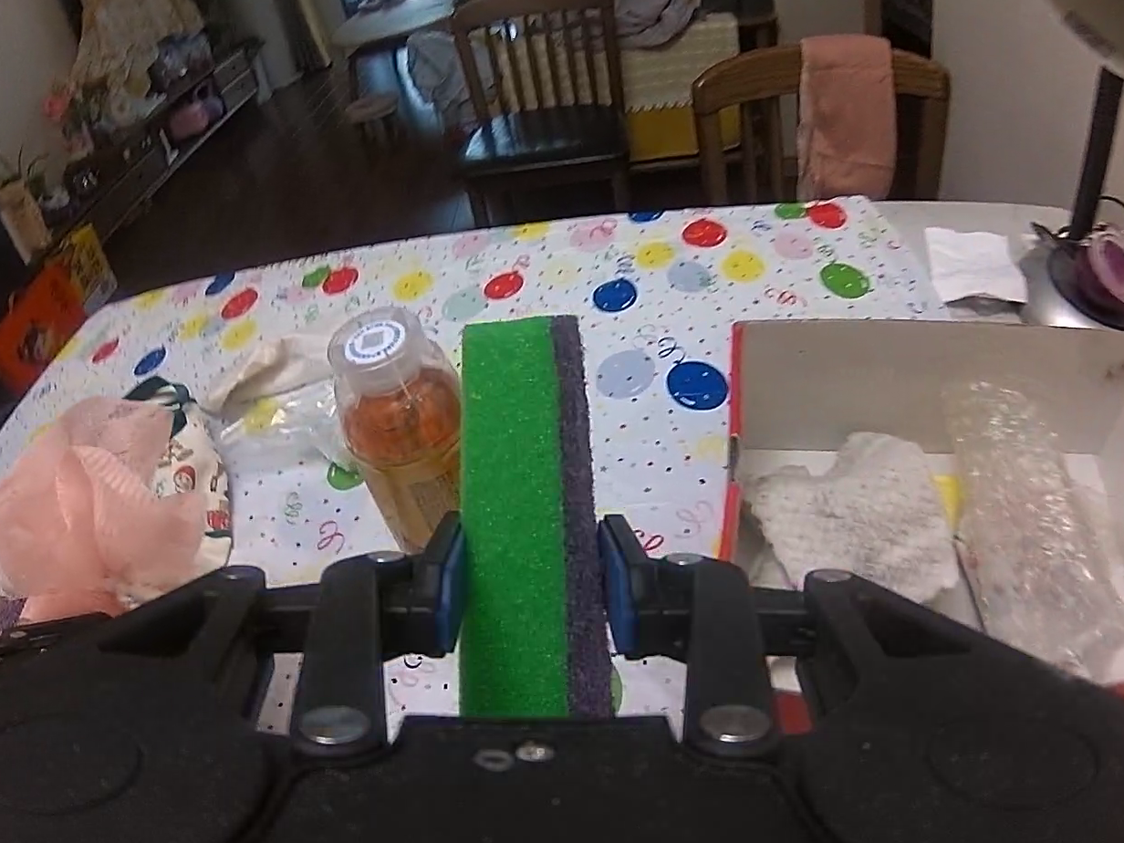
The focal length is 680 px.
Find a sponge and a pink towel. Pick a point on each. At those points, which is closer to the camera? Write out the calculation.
Sponge: pixel (534, 648), depth ≈ 11.4 cm
Pink towel: pixel (848, 96), depth ≈ 92.4 cm
Depths: 11.4 < 92.4
Answer: sponge
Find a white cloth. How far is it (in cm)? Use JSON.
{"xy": [873, 520], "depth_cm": 31.1}
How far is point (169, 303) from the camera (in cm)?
73.5
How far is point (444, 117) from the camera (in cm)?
258.7
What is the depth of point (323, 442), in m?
0.506
